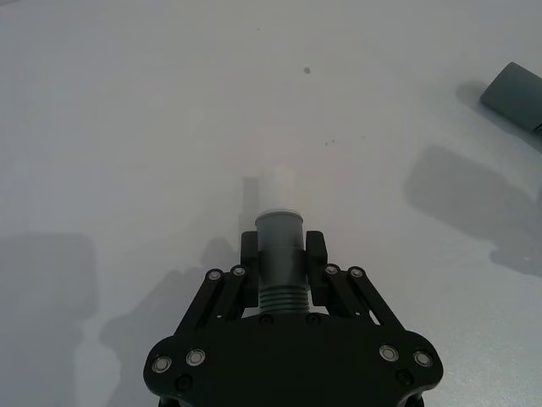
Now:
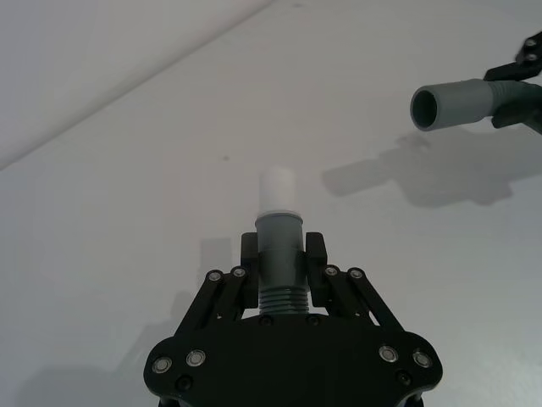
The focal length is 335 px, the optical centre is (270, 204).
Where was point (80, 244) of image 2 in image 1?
[110, 124]
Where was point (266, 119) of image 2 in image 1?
[375, 39]
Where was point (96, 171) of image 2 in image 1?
[147, 41]
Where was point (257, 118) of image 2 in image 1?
[365, 35]
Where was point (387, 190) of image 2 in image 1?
[518, 173]
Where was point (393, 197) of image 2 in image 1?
[524, 184]
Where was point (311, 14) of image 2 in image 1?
out of view
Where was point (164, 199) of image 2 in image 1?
[226, 100]
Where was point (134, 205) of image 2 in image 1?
[186, 96]
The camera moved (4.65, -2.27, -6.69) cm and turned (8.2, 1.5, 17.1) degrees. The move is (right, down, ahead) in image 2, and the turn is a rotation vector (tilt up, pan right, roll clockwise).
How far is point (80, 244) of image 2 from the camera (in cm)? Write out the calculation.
In image 1: (110, 124)
Lens distortion: small
Corrected for the turn = (110, 124) rotated by (-8.2, -1.5, -17.1) degrees = (92, 223)
Disparity in y = 223 - 244 = -21 px
Pixels from centre = 223 - 204 = 19 px
Depth = (focal length * move down - pixels from centre * move ahead) / disparity = (335 * (-2.27) - 19 * (-6.69)) / (-21) = (-760.45 - (-127.11)) / (-21) = -633.34 / (-21) = 30.2 cm
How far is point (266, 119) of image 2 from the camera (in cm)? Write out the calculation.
In image 1: (375, 39)
Lens distortion: small
Corrected for the turn = (375, 39) rotated by (-8.2, -1.5, -17.1) degrees = (317, 75)
Disparity in x = 317 - 266 = 51 px
Pixels from centre = 317 - 270 = 47 px
Depth = (focal length * move right - pixels from centre * move ahead) / disparity = (335 * 4.65 - 47 * (-6.69)) / 51 = (1557.75 - (-314.43)) / 51 = 1872.18 / 51 = 36.7 cm
